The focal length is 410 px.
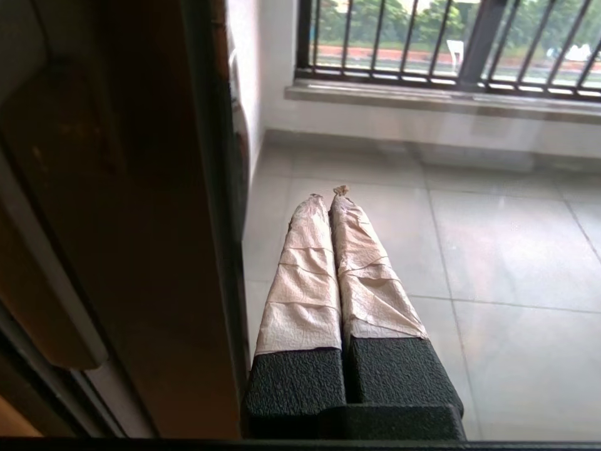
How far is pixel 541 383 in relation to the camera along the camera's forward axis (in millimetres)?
1196

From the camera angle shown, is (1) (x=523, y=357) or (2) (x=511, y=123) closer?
(1) (x=523, y=357)

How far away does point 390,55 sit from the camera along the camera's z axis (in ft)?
6.130

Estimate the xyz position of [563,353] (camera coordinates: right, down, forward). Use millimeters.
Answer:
(823, 401, 1268)

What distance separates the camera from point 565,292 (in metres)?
1.439

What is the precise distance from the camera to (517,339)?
1.299 metres

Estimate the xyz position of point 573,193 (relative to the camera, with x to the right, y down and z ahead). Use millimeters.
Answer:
(1202, -141, 1801)

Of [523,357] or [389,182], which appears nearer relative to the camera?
[523,357]

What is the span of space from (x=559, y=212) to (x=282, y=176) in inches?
47.08

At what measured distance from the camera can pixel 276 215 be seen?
1667 mm

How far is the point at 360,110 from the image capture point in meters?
1.894

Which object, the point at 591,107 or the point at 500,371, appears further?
the point at 591,107

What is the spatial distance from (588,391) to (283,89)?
63.41 inches

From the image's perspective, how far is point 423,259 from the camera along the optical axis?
1534mm

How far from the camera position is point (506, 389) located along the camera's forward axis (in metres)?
1.180

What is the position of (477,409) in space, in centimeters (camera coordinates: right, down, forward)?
(49.8, 52.0, 113.6)

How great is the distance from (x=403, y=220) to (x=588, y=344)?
29.19 inches

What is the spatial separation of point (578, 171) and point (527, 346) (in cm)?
107.4

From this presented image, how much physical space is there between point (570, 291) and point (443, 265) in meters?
0.440

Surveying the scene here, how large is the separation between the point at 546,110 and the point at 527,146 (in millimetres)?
170

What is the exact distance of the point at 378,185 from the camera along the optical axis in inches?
71.72
